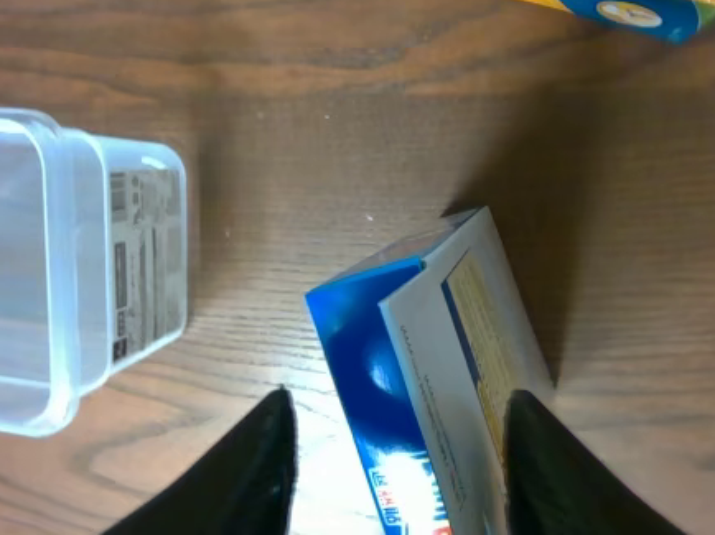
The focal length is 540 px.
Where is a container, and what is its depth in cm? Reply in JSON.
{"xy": [7, 216], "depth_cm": 32.8}
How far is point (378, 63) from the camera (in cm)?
26.7
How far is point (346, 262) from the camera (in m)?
0.28
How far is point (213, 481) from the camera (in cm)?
6.2
